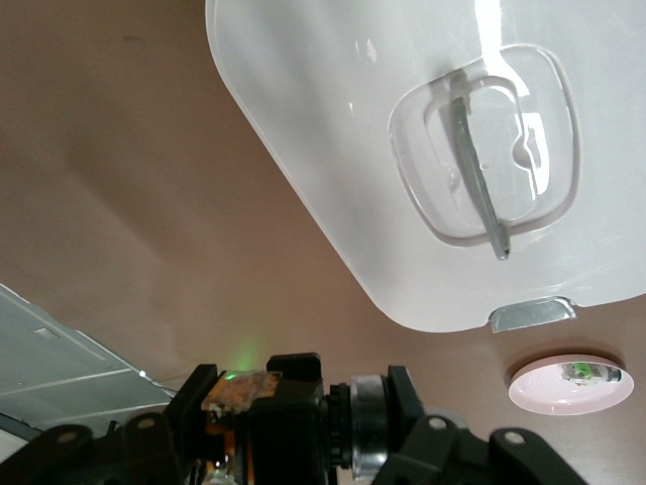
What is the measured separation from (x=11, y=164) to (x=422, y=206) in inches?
19.69

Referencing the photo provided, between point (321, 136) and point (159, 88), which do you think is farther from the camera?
point (159, 88)

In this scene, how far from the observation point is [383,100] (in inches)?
8.46

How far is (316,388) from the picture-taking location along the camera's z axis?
0.135 meters

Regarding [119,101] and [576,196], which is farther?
[119,101]

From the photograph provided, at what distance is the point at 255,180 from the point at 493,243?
29.4 cm

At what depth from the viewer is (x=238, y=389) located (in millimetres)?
137

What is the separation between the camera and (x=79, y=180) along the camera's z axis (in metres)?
0.479

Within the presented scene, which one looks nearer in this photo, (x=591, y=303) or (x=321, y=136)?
(x=321, y=136)

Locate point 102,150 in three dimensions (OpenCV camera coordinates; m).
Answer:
(-0.256, -0.111, 0.444)

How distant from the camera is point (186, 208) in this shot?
1.611ft

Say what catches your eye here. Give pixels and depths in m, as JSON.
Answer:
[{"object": "switch", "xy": [371, 424], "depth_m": 0.124}]

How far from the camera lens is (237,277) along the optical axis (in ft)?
1.873

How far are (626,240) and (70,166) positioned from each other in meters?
0.556

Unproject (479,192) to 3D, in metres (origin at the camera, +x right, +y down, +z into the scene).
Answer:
(0.082, -0.029, 0.208)

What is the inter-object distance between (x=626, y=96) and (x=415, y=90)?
0.347ft

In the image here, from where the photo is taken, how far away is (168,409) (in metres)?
0.121

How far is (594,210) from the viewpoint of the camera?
0.810 ft
